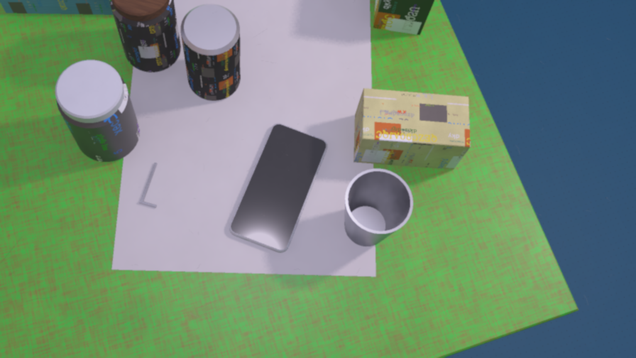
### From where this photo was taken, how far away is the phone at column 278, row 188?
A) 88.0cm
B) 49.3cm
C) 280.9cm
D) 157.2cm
A)

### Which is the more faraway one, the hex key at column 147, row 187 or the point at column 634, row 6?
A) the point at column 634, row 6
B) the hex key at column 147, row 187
A)

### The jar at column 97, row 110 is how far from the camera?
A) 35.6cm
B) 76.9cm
B)

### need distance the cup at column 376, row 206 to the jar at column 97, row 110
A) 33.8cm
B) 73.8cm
A)

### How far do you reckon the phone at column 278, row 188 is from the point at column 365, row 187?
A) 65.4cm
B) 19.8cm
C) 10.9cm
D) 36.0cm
C)

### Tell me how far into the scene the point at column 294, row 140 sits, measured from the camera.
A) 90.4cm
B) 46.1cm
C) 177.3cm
A)

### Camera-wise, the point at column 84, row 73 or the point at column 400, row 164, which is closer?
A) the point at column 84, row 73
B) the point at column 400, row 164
A)

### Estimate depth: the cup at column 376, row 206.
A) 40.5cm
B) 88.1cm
B)

